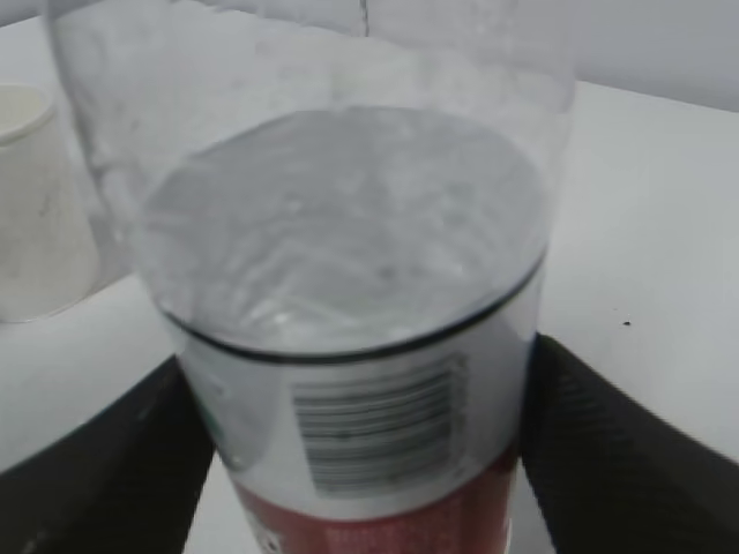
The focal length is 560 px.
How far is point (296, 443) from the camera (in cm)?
6.7
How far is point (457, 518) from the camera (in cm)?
8.2
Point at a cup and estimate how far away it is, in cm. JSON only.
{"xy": [47, 245], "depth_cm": 23.2}
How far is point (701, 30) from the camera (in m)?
0.374
